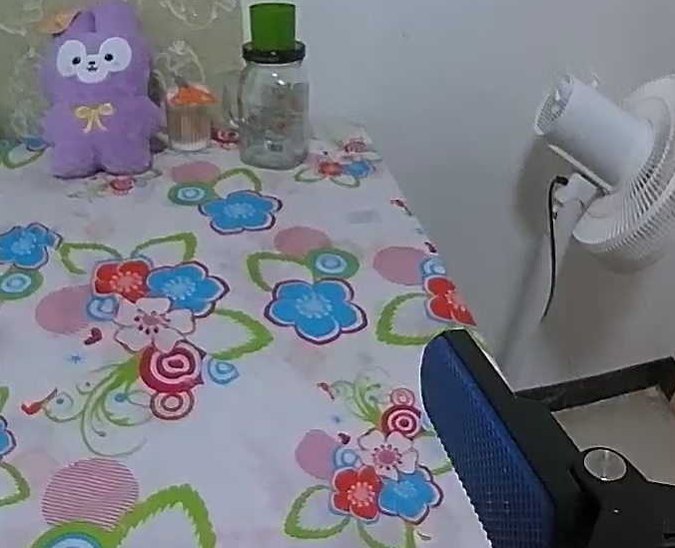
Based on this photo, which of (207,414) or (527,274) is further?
(527,274)

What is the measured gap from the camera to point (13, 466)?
338 millimetres

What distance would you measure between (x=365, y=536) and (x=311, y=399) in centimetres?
11.6

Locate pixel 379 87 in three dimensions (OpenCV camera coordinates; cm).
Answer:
(6.5, -26.0, 84.4)

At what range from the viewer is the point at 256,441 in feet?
1.260

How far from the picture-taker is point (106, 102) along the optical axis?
64.8 cm

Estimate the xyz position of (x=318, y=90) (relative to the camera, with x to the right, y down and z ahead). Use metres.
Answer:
(-0.023, -0.252, 0.826)

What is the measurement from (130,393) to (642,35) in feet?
3.089

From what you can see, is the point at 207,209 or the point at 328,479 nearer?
the point at 328,479

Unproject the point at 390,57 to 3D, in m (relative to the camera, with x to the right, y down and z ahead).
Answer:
(0.082, -0.296, 0.822)

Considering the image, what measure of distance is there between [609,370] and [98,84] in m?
1.260

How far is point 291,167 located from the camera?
721 mm

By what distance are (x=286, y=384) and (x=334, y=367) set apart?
0.038 meters

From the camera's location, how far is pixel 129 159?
0.676 m

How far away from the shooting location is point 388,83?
84.3 centimetres

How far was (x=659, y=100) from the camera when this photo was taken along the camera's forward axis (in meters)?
0.771

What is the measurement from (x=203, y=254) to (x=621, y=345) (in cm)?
110.1

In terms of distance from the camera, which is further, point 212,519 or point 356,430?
point 356,430

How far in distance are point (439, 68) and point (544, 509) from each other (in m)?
0.842

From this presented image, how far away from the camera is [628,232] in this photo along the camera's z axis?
75.1 centimetres

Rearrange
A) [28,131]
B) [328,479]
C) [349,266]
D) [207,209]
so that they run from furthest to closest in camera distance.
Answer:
[28,131] > [207,209] > [349,266] > [328,479]

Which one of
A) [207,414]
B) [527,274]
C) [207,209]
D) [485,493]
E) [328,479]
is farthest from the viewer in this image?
[527,274]

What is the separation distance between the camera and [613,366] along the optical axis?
134.5 centimetres
